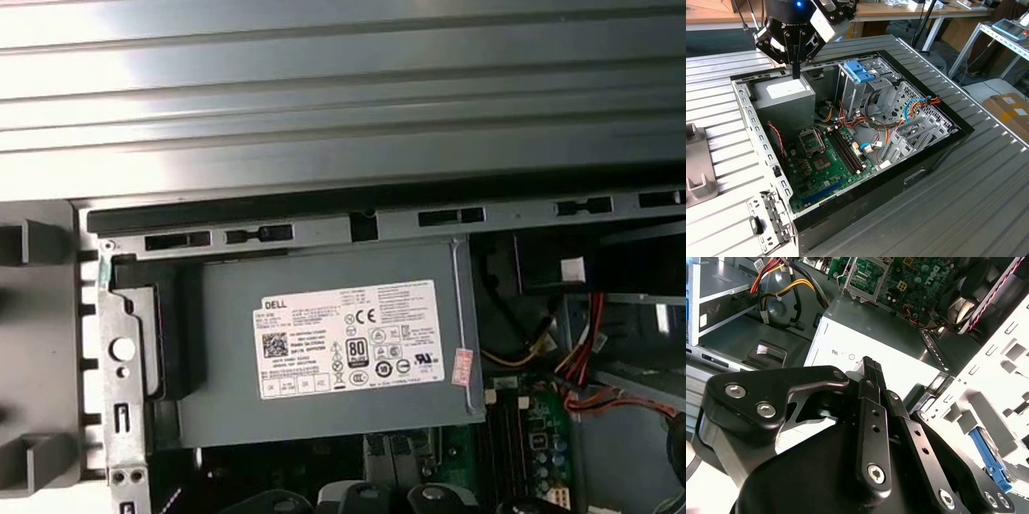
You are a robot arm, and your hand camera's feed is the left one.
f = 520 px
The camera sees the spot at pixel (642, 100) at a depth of 38.0 cm.
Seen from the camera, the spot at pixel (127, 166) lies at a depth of 37.5 cm.
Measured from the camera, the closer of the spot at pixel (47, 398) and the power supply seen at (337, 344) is the power supply seen at (337, 344).
